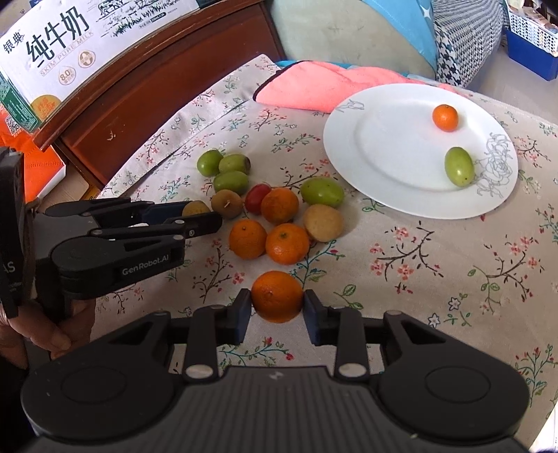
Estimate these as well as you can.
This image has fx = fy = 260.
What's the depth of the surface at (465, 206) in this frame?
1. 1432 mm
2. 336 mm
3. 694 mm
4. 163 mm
4
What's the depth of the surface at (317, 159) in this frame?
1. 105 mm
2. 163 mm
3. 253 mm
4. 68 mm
3
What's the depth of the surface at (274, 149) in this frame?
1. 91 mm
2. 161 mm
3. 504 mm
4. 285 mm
4
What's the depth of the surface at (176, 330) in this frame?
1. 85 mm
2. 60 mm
1
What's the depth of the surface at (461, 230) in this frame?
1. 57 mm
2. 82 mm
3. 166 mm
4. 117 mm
3
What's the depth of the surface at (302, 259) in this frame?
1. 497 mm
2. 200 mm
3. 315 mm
2
